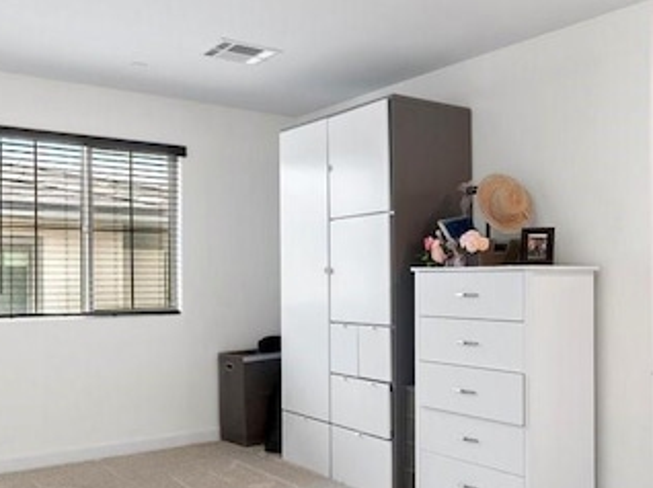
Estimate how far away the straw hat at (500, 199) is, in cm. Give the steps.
Edge pixels: (503, 173), (503, 232)
Physical size ≈ 30.3 cm
Size in pixels = 232 - 173 = 59 px
Focal length ≈ 750 px
Distance from the camera = focal length · physical size / size in pixels = 750 · 30.3 / 59 = 385.2 cm
